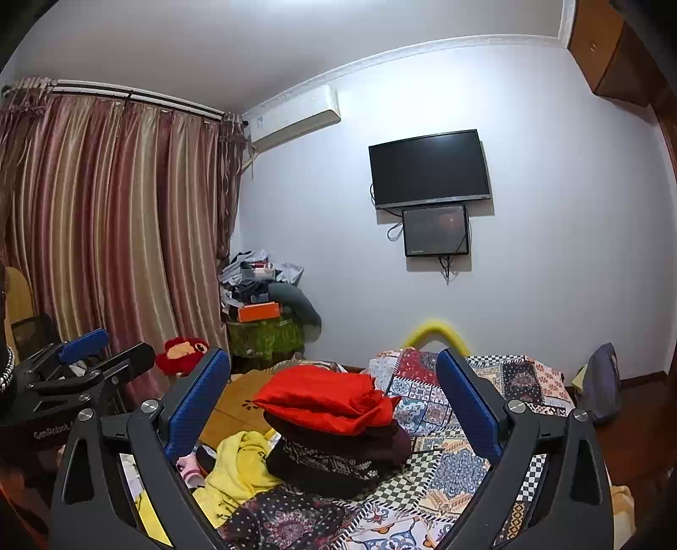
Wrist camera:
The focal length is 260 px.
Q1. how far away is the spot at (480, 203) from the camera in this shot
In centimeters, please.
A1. roughly 129.2 cm

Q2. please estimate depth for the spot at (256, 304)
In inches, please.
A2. roughly 65.0 in

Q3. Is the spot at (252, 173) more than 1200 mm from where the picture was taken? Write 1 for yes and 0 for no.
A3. 1

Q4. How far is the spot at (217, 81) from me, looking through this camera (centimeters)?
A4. roughly 148.8 cm

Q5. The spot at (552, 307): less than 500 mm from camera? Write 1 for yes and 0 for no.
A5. 0

